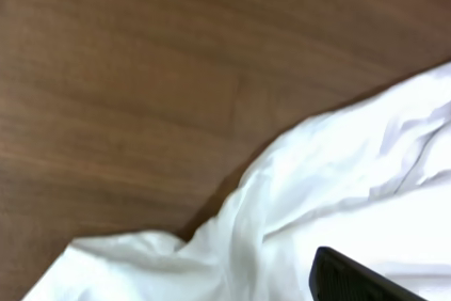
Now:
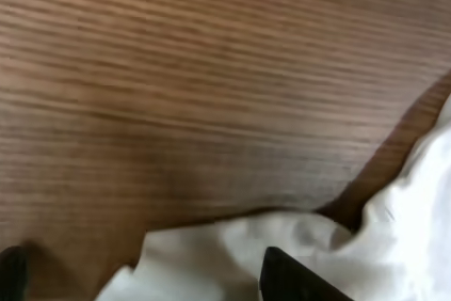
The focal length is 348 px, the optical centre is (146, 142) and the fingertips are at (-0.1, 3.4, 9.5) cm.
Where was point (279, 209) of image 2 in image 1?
[150, 229]
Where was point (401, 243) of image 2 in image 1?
[213, 251]
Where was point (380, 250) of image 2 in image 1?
[201, 255]
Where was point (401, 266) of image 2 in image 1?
[212, 264]
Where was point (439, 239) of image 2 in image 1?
[236, 251]
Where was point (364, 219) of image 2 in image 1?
[193, 237]
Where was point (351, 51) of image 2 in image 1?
[189, 150]
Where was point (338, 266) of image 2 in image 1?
[177, 262]
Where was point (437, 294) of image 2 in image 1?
[235, 280]
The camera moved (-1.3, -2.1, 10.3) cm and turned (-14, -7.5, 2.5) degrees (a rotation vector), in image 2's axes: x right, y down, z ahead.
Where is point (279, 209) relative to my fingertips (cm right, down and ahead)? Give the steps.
Match in image 1: (150, 229)
Lens distortion: small
Corrected for the turn = (150, 229) rotated by (14, 7.5, -2.5) degrees = (197, 141)
Parallax in x = 197 − 279 = -82 px
Pixels from centre = 197 − 146 = 51 px
Depth = (focal length × move right − pixels from centre × move ahead) ÷ parallax = (348 × (-1.3) − 51 × 10.3) ÷ (-82) = (-452.4 − 525.3) ÷ (-82) = -977.7 ÷ (-82) = 11.9 cm
Right of the camera = (x − centre x) × depth ÷ focal length = (279 − 146) × 11.9 ÷ 348 = 4.5 cm
Down from the camera = (y − centre y) × depth ÷ focal length = (209 − 142) × 11.9 ÷ 348 = 2.3 cm
Offset = (right, down, depth) − fingertips = (4.5, 2.3, 11.9) − (-0.1, 3.4, 9.5) = (4.6, -1.1, 2.4) cm
Is that point where the fingertips would close? no
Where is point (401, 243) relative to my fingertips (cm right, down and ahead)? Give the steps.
Match in image 1: (213, 251)
Lens distortion: small
Corrected for the turn = (213, 251) rotated by (14, 7.5, -2.5) degrees = (261, 161)
Parallax in x = 261 − 401 = -140 px
Pixels from centre = 261 − 146 = 115 px
Depth = (focal length × move right − pixels from centre × move ahead) ÷ parallax = (348 × (-1.3) − 115 × 10.3) ÷ (-140) = (-452.4 − 1184.5) ÷ (-140) = -1636.9 ÷ (-140) = 11.7 cm
Right of the camera = (x − centre x) × depth ÷ focal length = (401 − 146) × 11.7 ÷ 348 = 8.6 cm
Down from the camera = (y − centre y) × depth ÷ focal length = (243 − 142) × 11.7 ÷ 348 = 3.4 cm
Offset = (right, down, depth) − fingertips = (8.6, 3.4, 11.7) − (-0.1, 3.4, 9.5) = (8.7, 0.0, 2.2) cm
Is that point where the fingertips would close? no
